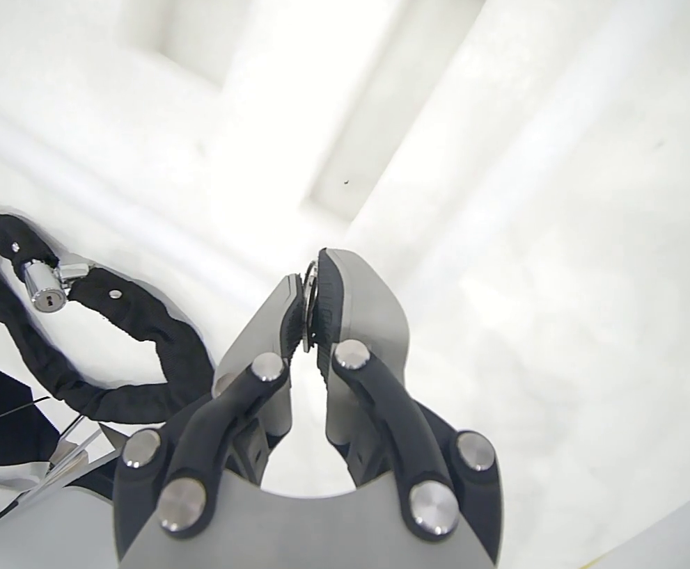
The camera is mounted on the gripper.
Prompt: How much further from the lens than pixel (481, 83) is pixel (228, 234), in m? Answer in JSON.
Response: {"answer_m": 0.057}

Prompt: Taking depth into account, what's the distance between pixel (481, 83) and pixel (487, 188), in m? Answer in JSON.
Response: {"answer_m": 0.044}

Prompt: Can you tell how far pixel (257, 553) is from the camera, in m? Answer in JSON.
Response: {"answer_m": 0.054}

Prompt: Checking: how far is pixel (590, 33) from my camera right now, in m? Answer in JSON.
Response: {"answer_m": 0.119}

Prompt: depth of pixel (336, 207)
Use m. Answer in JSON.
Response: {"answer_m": 0.173}

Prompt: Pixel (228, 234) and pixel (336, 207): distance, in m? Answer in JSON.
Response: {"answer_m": 0.068}

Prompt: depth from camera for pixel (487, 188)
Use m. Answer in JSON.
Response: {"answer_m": 0.155}

